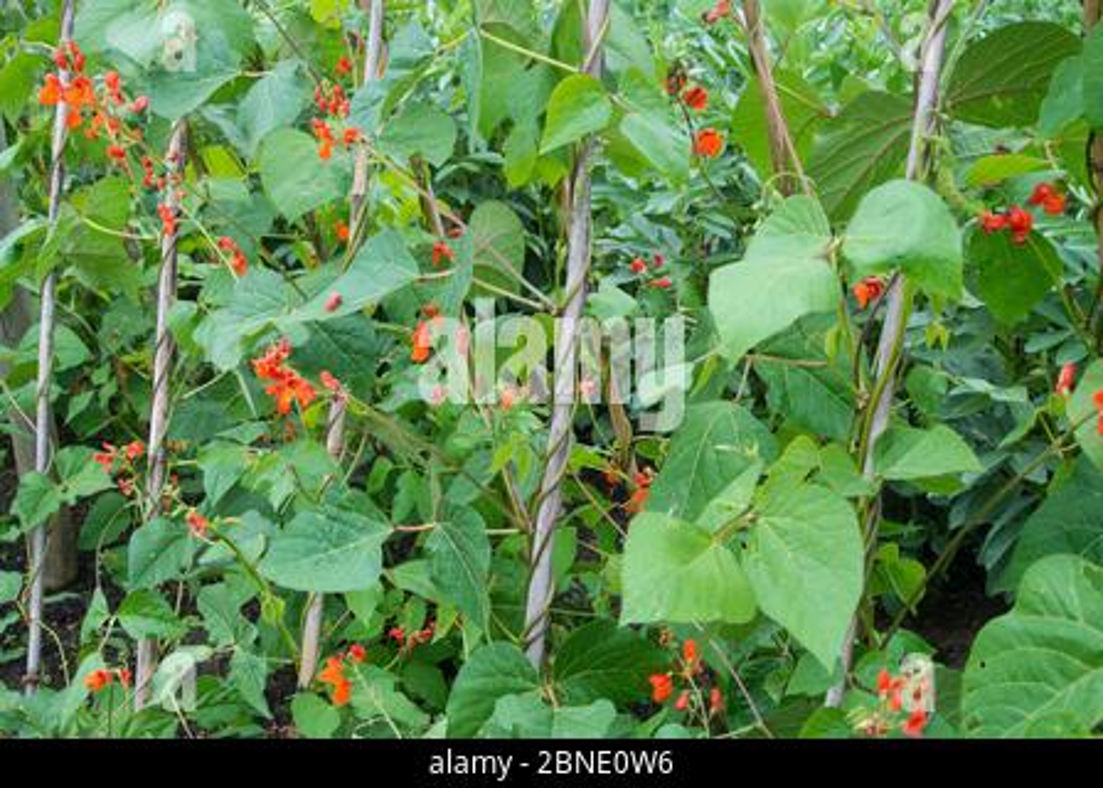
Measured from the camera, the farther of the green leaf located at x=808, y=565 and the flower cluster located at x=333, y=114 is the flower cluster.
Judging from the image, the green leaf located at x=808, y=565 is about 0.4 ft long.
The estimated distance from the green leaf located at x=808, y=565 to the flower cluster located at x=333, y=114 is 2.1 ft.
